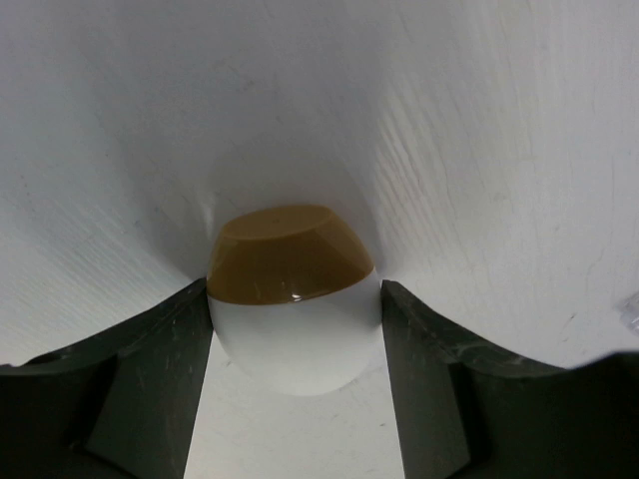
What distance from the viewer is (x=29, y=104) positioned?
10.4 centimetres

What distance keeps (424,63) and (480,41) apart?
16 millimetres

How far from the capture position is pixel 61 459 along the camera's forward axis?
63 millimetres

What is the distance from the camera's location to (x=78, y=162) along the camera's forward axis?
0.116 m

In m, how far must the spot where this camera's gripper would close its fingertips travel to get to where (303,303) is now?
0.023

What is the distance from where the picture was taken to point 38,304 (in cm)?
15.0

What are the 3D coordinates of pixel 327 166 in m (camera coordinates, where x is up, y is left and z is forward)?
(0.024, -0.005, 0.124)

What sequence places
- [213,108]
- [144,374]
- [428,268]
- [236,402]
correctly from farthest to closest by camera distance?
[236,402], [428,268], [213,108], [144,374]

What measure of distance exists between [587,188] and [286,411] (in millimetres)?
178

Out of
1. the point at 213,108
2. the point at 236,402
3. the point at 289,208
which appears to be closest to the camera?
the point at 213,108

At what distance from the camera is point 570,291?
0.571ft

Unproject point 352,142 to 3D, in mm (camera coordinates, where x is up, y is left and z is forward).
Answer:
(31, -13, 120)

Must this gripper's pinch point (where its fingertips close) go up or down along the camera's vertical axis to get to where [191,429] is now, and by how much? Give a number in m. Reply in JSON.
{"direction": "down", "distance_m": 0.040}

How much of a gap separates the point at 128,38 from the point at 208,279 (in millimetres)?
75

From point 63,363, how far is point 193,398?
0.192 feet

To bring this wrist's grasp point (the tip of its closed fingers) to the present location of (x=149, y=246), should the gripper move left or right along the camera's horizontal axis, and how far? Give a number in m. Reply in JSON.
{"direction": "left", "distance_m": 0.052}

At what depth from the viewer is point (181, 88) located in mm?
105

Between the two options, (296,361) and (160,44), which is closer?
(160,44)

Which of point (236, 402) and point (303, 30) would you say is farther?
point (236, 402)

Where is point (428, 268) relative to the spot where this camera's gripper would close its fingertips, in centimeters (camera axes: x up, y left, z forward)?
(0.7, -5.2, 0.8)

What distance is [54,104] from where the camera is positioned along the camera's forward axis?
4.13 inches

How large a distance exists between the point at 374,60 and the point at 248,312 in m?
0.085

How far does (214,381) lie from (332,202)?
4.55 inches

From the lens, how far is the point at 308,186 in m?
0.128

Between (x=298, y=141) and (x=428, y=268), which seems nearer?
(x=298, y=141)

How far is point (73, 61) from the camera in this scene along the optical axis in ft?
0.324

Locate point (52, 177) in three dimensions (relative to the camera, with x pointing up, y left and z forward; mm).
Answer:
(20, 79, 118)
